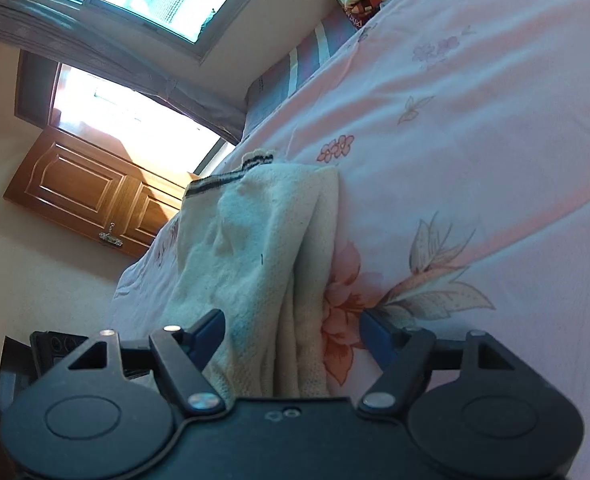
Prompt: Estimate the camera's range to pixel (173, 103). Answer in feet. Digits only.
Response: 6

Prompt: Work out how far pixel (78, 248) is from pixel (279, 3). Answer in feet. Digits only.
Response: 7

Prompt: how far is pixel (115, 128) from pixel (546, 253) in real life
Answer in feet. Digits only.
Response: 10

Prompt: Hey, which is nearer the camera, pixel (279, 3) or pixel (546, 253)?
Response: pixel (546, 253)

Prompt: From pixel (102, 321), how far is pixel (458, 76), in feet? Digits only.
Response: 8

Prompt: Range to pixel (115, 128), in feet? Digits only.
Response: 8

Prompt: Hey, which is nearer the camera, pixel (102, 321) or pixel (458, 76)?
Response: pixel (458, 76)

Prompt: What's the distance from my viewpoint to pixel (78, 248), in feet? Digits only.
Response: 6

